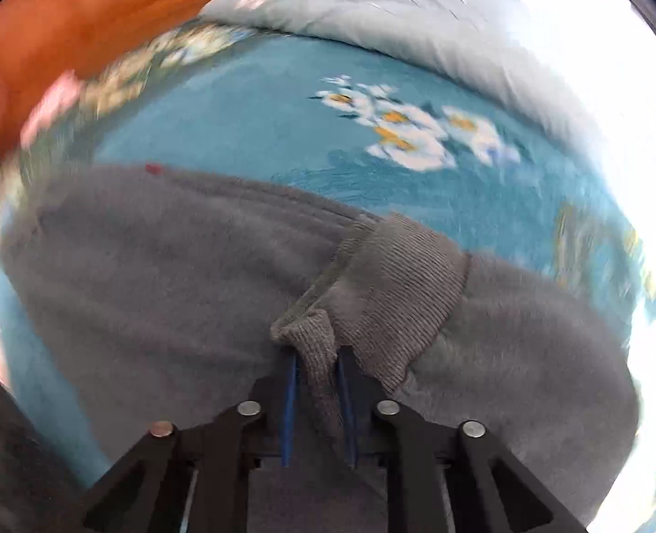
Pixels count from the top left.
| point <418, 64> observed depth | 0.29 meters |
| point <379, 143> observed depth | 0.22 meters |
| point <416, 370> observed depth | 0.12 meters |
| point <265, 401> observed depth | 0.08 meters |
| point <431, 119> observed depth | 0.24 meters |
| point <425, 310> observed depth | 0.12 meters |
